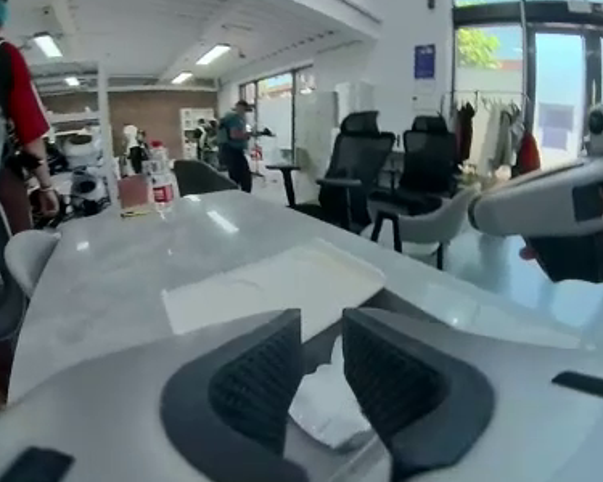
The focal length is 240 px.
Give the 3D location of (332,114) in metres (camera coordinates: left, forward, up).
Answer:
(-0.450, 3.302, 1.898)

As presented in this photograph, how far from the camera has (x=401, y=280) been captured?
0.430 meters

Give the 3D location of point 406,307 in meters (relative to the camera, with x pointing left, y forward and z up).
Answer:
(-0.128, 0.288, -0.086)

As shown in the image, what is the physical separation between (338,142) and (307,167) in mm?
2403

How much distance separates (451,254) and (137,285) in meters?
2.329

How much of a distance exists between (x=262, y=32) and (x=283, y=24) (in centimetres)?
43.1

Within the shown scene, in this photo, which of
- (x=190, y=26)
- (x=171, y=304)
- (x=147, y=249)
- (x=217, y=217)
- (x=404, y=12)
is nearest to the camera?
(x=171, y=304)

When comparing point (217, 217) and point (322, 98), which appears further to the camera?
point (322, 98)

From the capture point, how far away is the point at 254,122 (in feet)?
17.144

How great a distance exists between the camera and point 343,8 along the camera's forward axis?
2.081 meters

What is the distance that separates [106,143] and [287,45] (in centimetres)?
377.6

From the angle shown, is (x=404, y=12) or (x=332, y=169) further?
(x=404, y=12)

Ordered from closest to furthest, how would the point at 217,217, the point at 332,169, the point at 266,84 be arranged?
1. the point at 217,217
2. the point at 332,169
3. the point at 266,84

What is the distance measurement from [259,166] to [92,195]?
3.915 meters

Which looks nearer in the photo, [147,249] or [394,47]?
[147,249]

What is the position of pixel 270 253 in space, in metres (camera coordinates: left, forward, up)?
(0.066, 0.527, -0.027)

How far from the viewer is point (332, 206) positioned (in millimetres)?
1571

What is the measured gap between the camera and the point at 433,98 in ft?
8.086

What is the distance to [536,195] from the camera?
0.098 m

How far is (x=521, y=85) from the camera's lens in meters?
1.816

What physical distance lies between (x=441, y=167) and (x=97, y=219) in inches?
96.04

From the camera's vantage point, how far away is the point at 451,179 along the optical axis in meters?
1.949

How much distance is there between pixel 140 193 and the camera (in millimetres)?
2238
